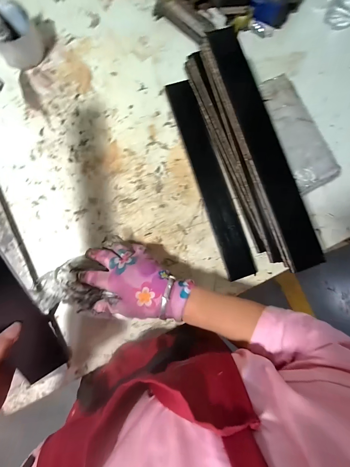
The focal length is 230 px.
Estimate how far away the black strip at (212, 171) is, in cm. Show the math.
Endpoints: (177, 82), (244, 277)
True size ≈ 39.4 cm
Apparent size = √((244 − 177)² + (277 − 82)²) = 206 px
Depth = focal length × true size / apparent size = 230 × 39.4 / 206 = 44.0 cm
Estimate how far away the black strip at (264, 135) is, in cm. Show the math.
Endpoints: (214, 30), (307, 269)
True size ≈ 39.9 cm
Apparent size = √((307 − 214)² + (269 − 30)²) = 256 px
Depth = focal length × true size / apparent size = 230 × 39.9 / 256 = 35.8 cm
